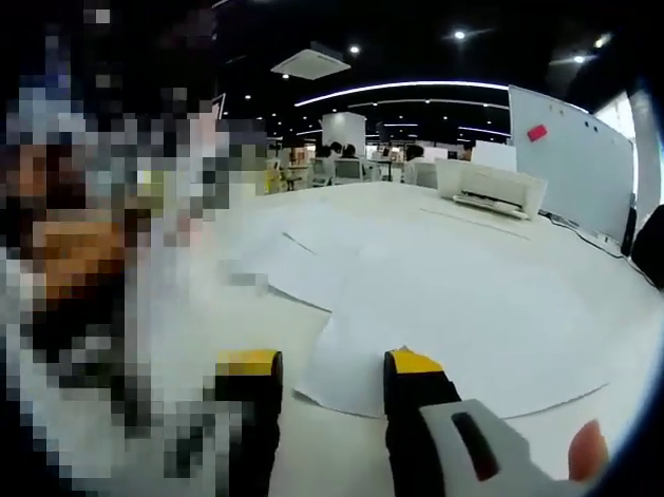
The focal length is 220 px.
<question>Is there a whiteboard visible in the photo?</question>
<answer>Yes, there is.</answer>
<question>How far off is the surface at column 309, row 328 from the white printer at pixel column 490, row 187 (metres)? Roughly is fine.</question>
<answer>0.78 m</answer>
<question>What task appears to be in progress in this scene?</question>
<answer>The gripper appears to be handling sheets of paper on a table.</answer>
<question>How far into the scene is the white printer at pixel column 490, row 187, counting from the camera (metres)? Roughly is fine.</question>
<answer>0.61 m</answer>
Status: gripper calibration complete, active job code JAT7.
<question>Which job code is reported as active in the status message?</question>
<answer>JAT7</answer>
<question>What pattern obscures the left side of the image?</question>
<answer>The left side is covered by a blocky, pixelated mosaic.</answer>
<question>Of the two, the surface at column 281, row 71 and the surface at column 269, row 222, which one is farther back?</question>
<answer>the surface at column 281, row 71</answer>
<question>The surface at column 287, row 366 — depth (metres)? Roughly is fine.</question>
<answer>0.11 m</answer>
